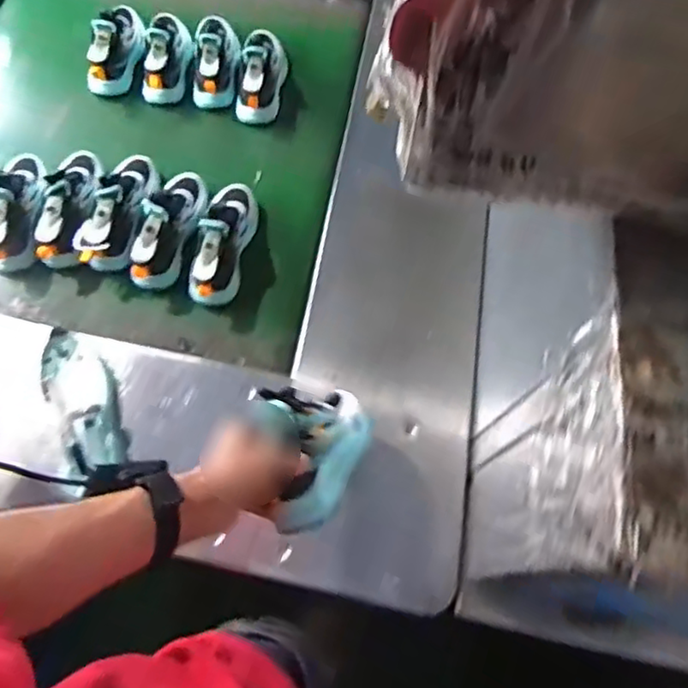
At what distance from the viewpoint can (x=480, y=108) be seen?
16.21 inches

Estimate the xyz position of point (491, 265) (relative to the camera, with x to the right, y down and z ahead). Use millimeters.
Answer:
(208, -118, 936)

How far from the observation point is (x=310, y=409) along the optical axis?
2.296 feet

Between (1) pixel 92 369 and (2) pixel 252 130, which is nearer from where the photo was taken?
(1) pixel 92 369

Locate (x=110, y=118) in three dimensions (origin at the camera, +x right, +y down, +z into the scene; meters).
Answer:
(-0.403, -0.386, 1.034)

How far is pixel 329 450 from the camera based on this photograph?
2.239ft

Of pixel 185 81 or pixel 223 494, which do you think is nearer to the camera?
pixel 223 494

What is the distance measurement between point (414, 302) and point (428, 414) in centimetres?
16.2

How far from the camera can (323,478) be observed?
2.174 feet

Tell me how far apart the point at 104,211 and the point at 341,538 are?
0.538 metres

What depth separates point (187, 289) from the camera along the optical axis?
932mm

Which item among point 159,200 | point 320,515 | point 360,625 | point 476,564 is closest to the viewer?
point 320,515

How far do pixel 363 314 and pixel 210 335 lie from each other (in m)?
0.222

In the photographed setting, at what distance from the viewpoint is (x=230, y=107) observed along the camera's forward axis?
1.044m

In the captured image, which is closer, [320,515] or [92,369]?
[320,515]

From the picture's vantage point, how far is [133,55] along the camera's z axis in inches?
40.66

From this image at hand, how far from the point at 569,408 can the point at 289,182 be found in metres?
0.613

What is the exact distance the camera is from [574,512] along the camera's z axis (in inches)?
20.15

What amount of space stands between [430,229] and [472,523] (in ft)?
1.343

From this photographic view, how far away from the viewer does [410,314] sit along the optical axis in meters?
0.933

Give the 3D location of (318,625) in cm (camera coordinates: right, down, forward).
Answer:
(-6.5, 60.4, 154.1)

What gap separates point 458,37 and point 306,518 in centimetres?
45.5

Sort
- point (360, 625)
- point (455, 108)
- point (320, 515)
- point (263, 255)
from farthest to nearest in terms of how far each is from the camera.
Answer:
1. point (360, 625)
2. point (263, 255)
3. point (320, 515)
4. point (455, 108)
